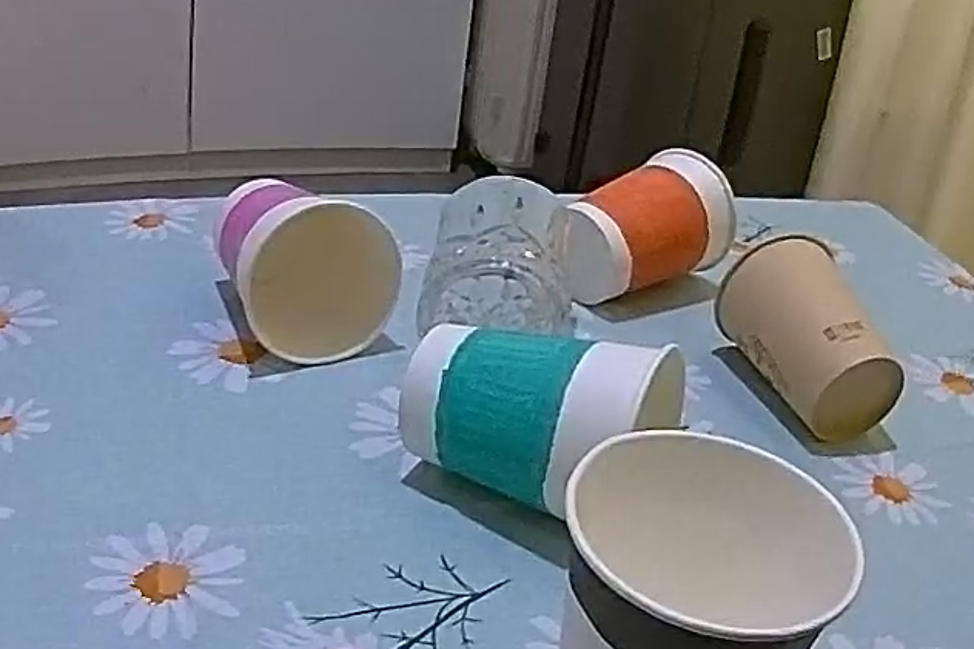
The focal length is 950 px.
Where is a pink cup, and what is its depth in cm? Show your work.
Position in the image: (313, 265)
Edge pixels: (279, 358), (327, 200)
Span in the image = √((327 - 279)² + (358 - 200)²) = 165 px
Physical span ≈ 7.4 cm
Depth = focal length · physical span / span in the image = 950 · 7.4 / 165 = 42.6 cm
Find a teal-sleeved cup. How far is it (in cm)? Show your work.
Position in the image: (501, 410)
Edge pixels: (532, 505), (548, 337)
Span in the image = √((548 - 532)² + (505 - 337)²) = 169 px
Physical span ≈ 6.0 cm
Depth = focal length · physical span / span in the image = 950 · 6.0 / 169 = 33.7 cm
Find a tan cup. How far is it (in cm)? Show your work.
Position in the image: (785, 307)
Edge pixels: (745, 255), (885, 415)
Span in the image = √((885 - 745)² + (415 - 255)²) = 213 px
Physical span ≈ 10.3 cm
Depth = focal length · physical span / span in the image = 950 · 10.3 / 213 = 45.9 cm
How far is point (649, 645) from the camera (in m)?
0.209
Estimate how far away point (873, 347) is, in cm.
40.8
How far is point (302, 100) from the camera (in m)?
1.656
